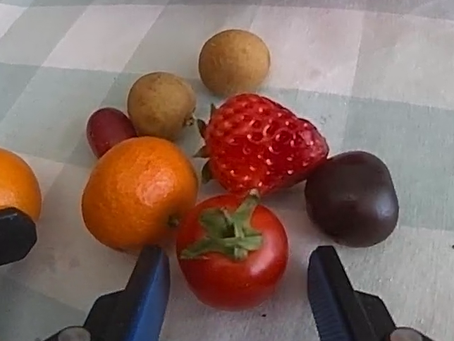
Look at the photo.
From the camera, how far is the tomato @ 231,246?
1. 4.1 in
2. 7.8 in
1
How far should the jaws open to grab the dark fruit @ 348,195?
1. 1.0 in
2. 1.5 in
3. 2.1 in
1
